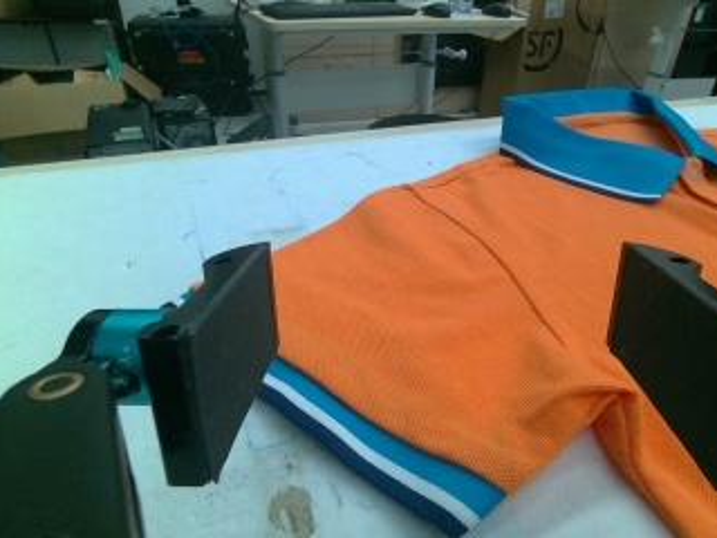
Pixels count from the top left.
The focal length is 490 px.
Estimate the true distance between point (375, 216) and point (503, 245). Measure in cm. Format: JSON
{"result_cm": 7.1}
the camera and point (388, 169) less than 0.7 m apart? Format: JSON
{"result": true}
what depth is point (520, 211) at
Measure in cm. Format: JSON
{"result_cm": 28.0}
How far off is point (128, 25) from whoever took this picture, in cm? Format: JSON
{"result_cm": 228.7}
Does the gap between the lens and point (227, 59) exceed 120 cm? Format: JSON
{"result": true}
